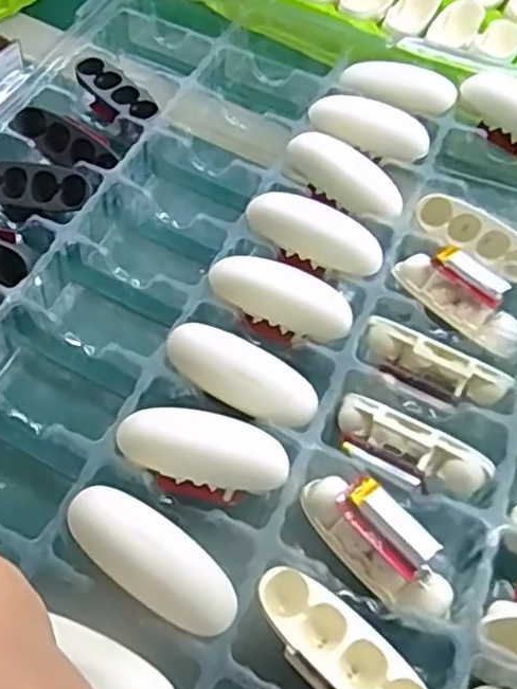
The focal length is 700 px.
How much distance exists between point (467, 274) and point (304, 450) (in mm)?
120

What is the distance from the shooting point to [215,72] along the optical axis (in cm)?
42.9

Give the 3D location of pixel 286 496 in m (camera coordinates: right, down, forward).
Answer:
(0.010, 0.060, 0.293)

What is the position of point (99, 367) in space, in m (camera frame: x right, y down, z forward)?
(-0.075, 0.010, 0.323)

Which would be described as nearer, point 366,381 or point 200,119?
point 366,381

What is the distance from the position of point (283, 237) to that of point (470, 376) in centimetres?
10.4

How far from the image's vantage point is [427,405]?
0.318 m

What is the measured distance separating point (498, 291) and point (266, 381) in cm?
12.4

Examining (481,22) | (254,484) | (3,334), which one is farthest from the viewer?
(481,22)

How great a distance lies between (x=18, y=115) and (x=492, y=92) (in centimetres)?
26.8

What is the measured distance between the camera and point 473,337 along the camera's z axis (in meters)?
0.339

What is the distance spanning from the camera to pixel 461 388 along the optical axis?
0.321 metres

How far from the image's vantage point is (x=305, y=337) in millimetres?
329

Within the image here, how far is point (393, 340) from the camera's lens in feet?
1.062

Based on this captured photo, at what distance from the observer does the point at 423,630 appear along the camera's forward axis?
0.258 meters

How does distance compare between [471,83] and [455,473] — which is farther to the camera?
[471,83]

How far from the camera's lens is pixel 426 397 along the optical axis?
32.0 cm

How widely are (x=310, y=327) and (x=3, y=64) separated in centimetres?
22.7

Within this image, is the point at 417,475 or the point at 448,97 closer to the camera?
the point at 417,475

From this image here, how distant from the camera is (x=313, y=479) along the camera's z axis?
295mm

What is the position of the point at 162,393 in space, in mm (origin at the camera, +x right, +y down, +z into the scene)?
(-41, 20, 298)

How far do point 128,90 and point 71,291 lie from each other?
129mm

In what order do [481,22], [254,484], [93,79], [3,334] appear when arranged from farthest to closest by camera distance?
1. [481,22]
2. [93,79]
3. [3,334]
4. [254,484]
